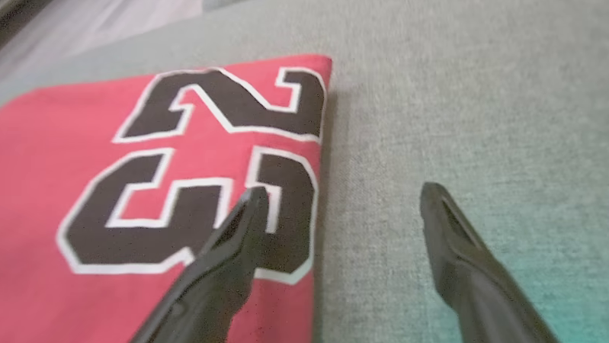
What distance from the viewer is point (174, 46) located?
0.932 ft

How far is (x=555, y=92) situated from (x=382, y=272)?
0.090 m

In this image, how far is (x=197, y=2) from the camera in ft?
4.790

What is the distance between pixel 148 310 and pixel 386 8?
186 mm

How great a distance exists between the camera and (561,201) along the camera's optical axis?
102mm

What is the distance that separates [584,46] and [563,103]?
1.33 inches

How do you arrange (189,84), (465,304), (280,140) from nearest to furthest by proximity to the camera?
(465,304)
(280,140)
(189,84)

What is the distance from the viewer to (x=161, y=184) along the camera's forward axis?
0.393ft

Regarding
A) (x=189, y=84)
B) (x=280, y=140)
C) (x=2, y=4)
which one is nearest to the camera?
(x=280, y=140)

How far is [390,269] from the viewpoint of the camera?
0.110m

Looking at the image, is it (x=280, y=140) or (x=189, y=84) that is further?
(x=189, y=84)

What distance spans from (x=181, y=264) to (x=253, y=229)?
0.076 feet

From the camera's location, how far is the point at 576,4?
0.152 m

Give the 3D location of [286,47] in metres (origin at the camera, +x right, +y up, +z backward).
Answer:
(-0.010, 0.070, -0.213)

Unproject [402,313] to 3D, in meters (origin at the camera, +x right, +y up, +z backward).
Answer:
(0.027, -0.039, -0.102)

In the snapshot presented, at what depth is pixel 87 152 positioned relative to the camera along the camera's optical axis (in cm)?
14.4

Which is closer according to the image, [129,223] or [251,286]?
[251,286]

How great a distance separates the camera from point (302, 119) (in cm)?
13.4

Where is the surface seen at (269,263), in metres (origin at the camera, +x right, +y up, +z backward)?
(-0.009, -0.025, -0.105)

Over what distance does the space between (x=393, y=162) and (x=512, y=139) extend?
0.133 feet

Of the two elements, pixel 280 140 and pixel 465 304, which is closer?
pixel 465 304

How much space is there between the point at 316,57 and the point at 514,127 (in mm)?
83

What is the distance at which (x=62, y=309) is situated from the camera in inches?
4.43
